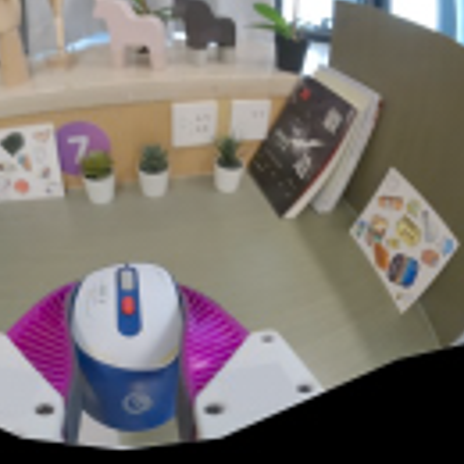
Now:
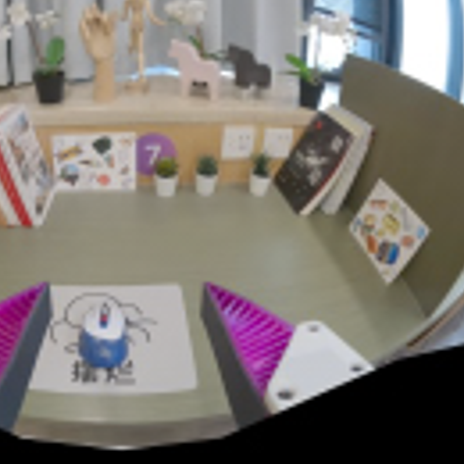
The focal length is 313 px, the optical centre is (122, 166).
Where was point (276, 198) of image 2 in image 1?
[252, 193]
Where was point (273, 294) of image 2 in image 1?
hidden
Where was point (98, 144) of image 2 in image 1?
[7, 143]
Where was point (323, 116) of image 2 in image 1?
[310, 81]
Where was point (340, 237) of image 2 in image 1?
[340, 247]
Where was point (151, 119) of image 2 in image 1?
[71, 103]
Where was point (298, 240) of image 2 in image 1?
[282, 259]
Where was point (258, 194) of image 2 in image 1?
[227, 190]
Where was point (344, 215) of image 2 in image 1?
[344, 214]
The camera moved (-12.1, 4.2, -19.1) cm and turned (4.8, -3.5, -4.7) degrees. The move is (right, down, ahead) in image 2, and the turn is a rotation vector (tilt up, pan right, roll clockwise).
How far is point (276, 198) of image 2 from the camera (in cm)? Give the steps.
Match in image 1: (252, 193)
Lens distortion: too large to triangulate
Depth by eye ≈ 75.4 cm
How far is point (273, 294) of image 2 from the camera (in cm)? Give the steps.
Match in image 1: hidden, so can't triangulate
Depth by eye ≈ 47.9 cm
